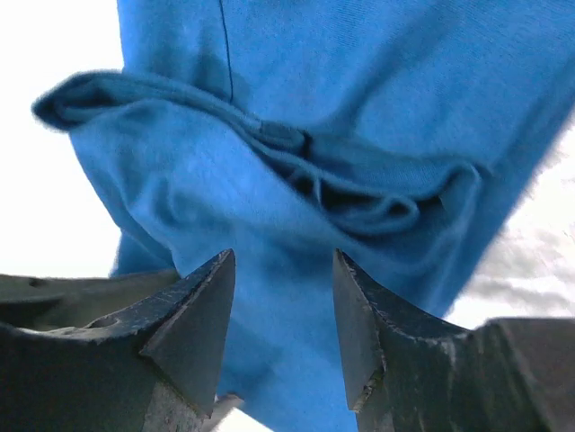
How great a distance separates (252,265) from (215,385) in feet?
0.217

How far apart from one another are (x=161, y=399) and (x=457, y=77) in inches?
5.39

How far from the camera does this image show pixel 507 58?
123 mm

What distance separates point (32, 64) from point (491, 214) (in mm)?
291

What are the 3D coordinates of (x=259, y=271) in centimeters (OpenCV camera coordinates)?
(-1.7, 2.8, 17.1)

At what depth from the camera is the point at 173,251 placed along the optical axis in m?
0.189

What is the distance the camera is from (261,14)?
0.149 m

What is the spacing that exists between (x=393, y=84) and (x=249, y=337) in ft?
0.476

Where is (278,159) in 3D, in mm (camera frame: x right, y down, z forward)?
(-8, -25, 162)

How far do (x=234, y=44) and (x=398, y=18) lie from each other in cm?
7.3

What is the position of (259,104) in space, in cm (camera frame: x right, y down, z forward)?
(-1.6, -5.0, 16.1)

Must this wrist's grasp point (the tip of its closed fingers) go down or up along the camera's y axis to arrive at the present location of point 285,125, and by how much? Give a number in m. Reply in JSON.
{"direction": "up", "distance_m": 0.058}

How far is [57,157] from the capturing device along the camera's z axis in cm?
25.7

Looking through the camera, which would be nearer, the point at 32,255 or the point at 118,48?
the point at 118,48

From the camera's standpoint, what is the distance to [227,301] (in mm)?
133

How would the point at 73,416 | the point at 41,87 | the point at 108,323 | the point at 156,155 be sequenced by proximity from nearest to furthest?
the point at 73,416
the point at 108,323
the point at 156,155
the point at 41,87

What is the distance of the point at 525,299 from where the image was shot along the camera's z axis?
155 mm

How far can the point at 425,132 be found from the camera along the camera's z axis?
139mm

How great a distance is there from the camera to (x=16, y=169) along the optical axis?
284 mm

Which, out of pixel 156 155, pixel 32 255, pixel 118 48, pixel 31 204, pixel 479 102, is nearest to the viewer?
pixel 479 102

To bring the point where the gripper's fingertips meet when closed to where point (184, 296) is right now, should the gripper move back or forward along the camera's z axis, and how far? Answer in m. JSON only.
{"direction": "back", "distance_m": 0.057}

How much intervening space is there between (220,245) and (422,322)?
0.402 ft

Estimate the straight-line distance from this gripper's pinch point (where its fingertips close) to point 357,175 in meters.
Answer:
0.050

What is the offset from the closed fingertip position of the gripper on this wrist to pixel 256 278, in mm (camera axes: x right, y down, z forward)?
(-13, 13, 22)

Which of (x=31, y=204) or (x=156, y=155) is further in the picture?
(x=31, y=204)

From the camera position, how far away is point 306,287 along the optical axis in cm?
16.8

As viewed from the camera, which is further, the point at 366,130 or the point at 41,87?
the point at 41,87
